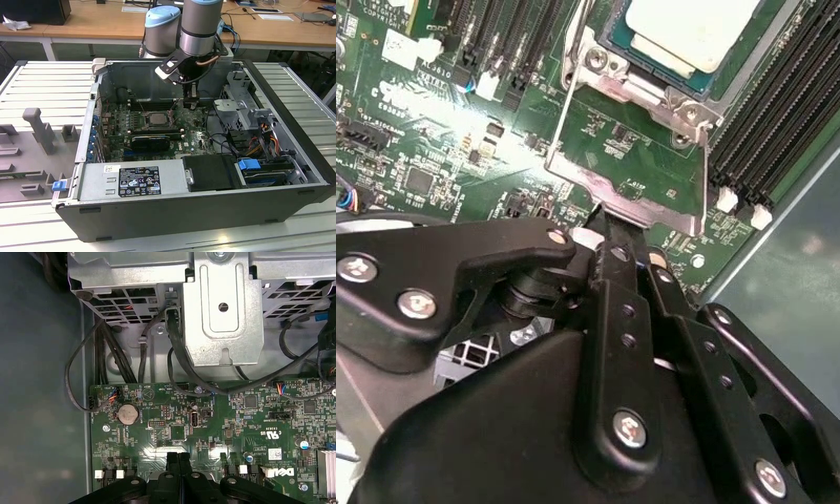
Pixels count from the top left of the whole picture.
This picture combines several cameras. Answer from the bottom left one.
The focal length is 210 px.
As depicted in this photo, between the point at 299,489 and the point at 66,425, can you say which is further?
the point at 299,489

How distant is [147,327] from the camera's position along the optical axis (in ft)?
0.700

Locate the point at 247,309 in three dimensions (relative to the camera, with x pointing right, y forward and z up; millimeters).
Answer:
(50, 127, 43)

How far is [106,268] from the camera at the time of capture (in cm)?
13.2

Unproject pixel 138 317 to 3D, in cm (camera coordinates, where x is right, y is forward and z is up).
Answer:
(-2.7, 19.5, 5.9)

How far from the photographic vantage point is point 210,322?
5.02 inches

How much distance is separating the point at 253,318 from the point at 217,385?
92mm

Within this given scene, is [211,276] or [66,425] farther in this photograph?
[66,425]

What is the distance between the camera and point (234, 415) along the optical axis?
0.207m

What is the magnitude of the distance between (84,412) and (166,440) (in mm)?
83

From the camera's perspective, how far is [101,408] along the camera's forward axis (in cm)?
19.8

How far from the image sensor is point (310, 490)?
204mm

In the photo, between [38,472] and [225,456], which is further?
[225,456]

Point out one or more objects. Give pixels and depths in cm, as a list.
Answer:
- metal drive cage (223, 315): 12.7 cm

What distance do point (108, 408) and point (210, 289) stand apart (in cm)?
14.7

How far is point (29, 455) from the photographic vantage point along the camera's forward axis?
123 millimetres

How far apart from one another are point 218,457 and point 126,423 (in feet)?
0.322

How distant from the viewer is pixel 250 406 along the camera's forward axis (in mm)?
207
